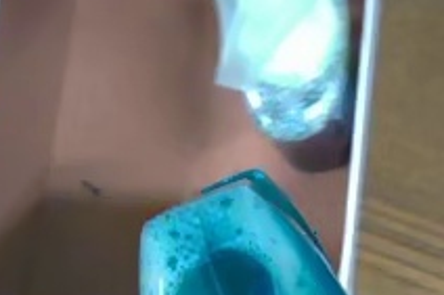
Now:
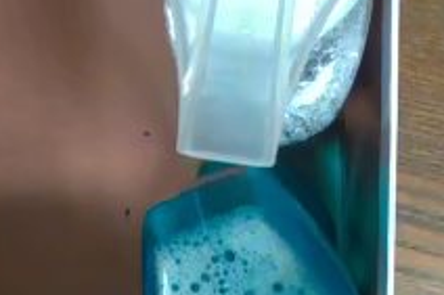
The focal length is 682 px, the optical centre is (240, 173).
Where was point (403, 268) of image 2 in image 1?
[399, 279]
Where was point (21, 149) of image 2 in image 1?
[158, 174]
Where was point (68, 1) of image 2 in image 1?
[200, 87]
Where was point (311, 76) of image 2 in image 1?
[310, 100]
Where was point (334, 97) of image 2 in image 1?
[323, 114]
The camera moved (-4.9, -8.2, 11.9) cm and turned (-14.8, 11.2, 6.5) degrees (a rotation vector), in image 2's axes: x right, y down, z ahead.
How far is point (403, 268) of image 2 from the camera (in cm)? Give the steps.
In image 1: (399, 279)
Lens distortion: small
Without the rotation = (399, 279) rotated by (14.8, -11.2, -6.5) degrees = (263, 90)
Shift in y = 90 - 268 = -178 px
Pixels from centre = 90 - 173 = -83 px
Depth = (focal length * move down - pixels from centre * move ahead) / shift = (682 * (-8.2) - (-83) * 11.9) / (-178) = (-5592.4 - (-987.7)) / (-178) = -4604.7 / (-178) = 25.9 cm
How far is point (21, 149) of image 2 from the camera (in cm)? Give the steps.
In image 1: (158, 174)
Lens distortion: small
Without the rotation = (158, 174) rotated by (14.8, -11.2, -6.5) degrees = (2, 8)
Shift in y = 8 - 149 = -141 px
Pixels from centre = 8 - 173 = -165 px
Depth = (focal length * move down - pixels from centre * move ahead) / shift = (682 * (-8.2) - (-165) * 11.9) / (-141) = (-5592.4 - (-1963.5)) / (-141) = -3628.9 / (-141) = 25.7 cm
